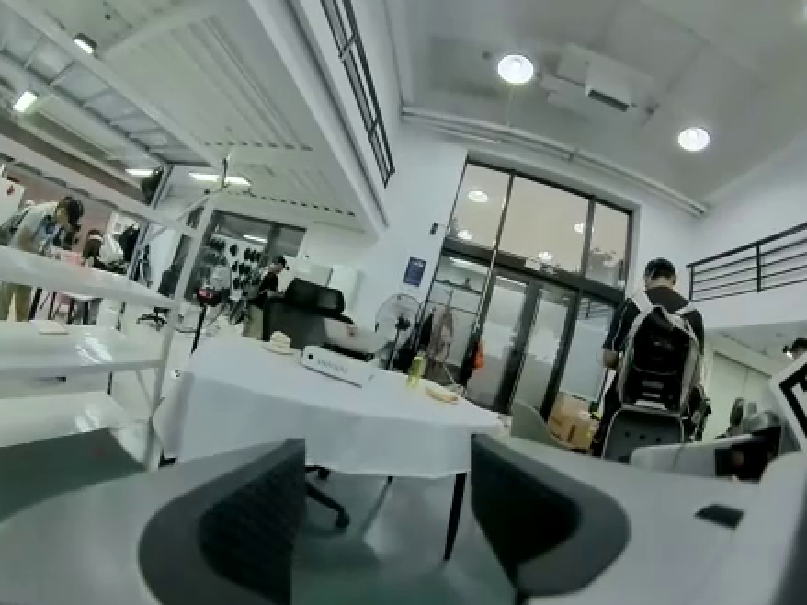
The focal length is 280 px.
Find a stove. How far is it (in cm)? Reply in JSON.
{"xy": [337, 365], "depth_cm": 101.6}
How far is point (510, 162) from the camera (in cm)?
454.9
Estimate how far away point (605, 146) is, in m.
3.850
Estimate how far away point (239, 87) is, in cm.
192.6
